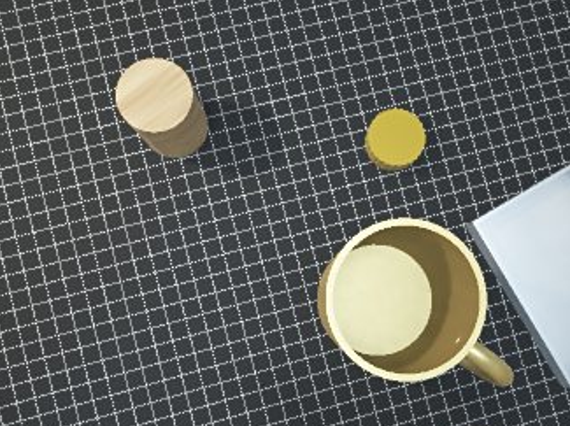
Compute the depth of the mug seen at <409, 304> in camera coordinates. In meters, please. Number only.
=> 0.334
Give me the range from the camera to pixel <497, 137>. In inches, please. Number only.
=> 13.9
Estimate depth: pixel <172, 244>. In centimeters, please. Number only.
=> 34.6
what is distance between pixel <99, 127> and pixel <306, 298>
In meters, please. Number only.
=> 0.163
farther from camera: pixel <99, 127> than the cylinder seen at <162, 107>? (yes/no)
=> yes
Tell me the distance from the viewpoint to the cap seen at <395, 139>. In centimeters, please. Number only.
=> 34.0
